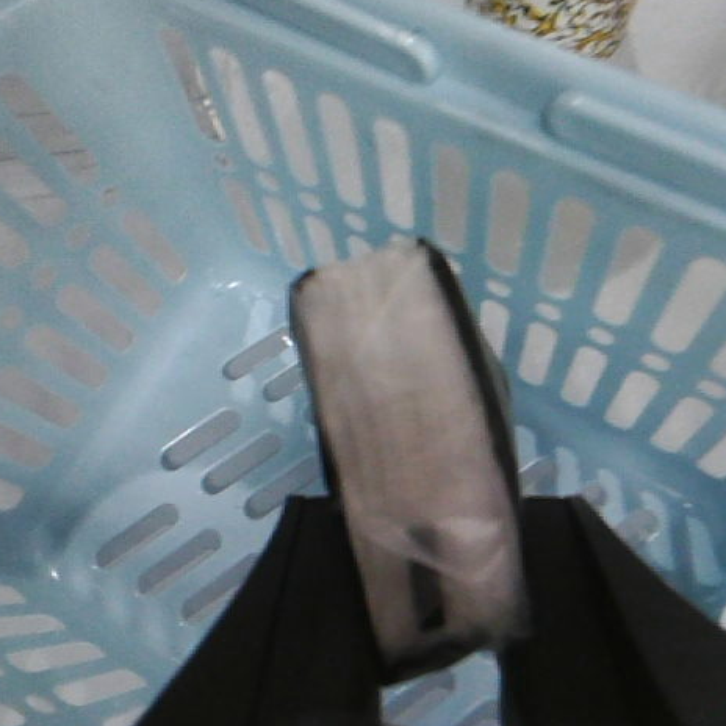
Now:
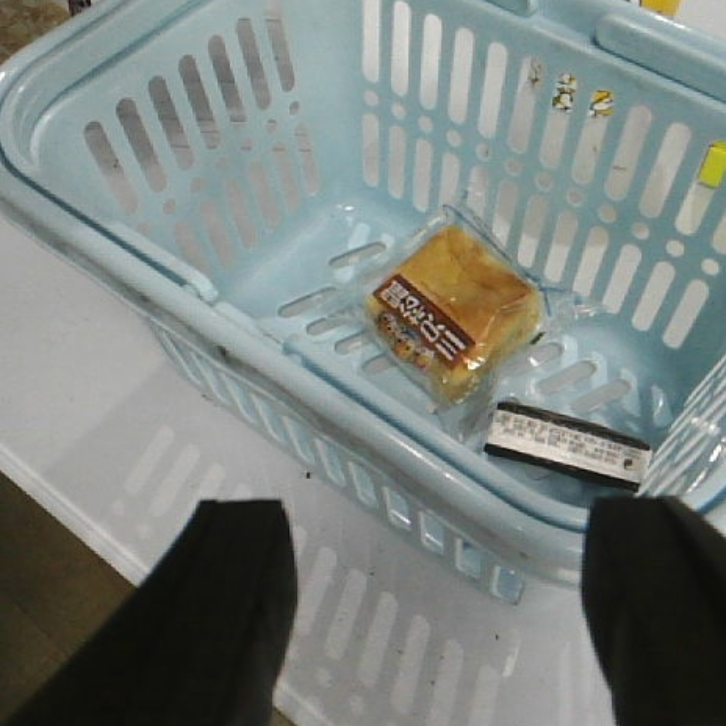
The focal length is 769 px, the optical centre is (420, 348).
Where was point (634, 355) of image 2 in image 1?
[659, 475]
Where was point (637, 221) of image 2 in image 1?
[651, 352]
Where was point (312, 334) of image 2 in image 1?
[212, 490]
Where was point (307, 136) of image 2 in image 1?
[145, 223]
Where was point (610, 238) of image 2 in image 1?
[611, 361]
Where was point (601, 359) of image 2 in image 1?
[613, 480]
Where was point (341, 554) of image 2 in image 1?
out of view
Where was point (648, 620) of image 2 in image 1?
on the gripper
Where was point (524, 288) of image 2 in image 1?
hidden
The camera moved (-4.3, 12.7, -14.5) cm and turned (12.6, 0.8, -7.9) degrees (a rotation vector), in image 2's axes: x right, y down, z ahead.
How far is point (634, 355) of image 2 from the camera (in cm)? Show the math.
Match in image 1: (659, 475)
Lens distortion: small
Without the rotation = (659, 475) rotated by (-12.6, -0.8, 7.9) degrees = (630, 691)
Disparity in y = 691 − 355 = 336 px
Pixels from centre = 691 − 348 = 343 px
Depth = (focal length × move down − pixels from centre × move ahead) ÷ disparity = (769 × 12.7 − 343 × (-14.5)) ÷ 336 = (9766.3 − (-4973.5)) ÷ 336 = 14739.8 ÷ 336 = 43.9 cm
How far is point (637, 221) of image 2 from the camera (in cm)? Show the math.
Match in image 1: (651, 352)
Lens distortion: small
Without the rotation = (651, 352) rotated by (-12.6, -0.8, 7.9) degrees = (631, 556)
Disparity in y = 556 − 221 = 335 px
Pixels from centre = 556 − 348 = 208 px
Depth = (focal length × move down − pixels from centre × move ahead) ÷ disparity = (769 × 12.7 − 208 × (-14.5)) ÷ 335 = (9766.3 − (-3016)) ÷ 335 = 12782.3 ÷ 335 = 38.2 cm
